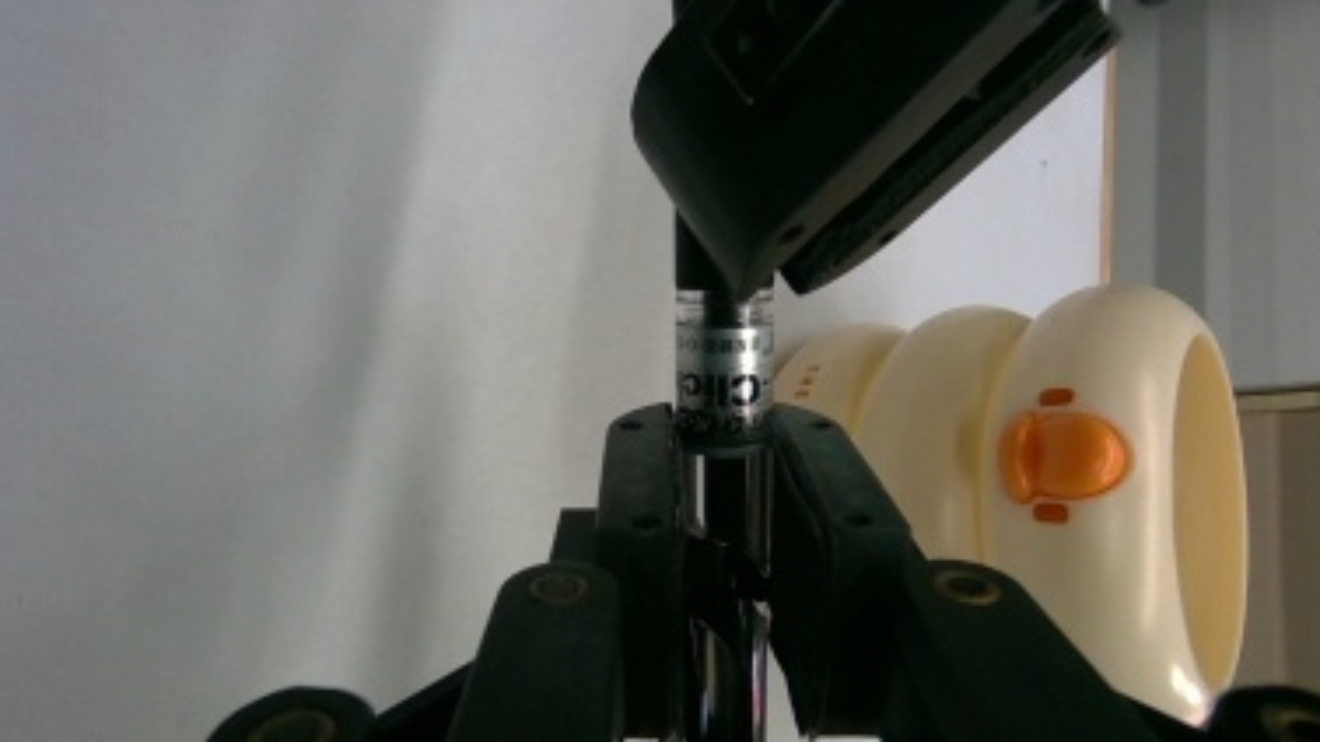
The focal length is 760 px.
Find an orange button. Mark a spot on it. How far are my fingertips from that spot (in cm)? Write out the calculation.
Where the fingertips would meet: pixel (713, 477), depth ≈ 11.2 cm
Orange button: pixel (1066, 449), depth ≈ 13.9 cm
Ahead = object depth - fingertip depth = 13.9 - 11.2 = 2.7 cm
Right of the fingertips ≈ 6.7 cm
Down from the fingertips ≈ -0.3 cm
Total distance = sqrt(ahead^2 + right^2 + down^2) = sqrt(2.7^2 + 6.7^2 + (-0.3)^2) = 7.2 cm
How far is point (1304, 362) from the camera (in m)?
1.19
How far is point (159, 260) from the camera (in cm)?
11.4
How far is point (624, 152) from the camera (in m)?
0.18
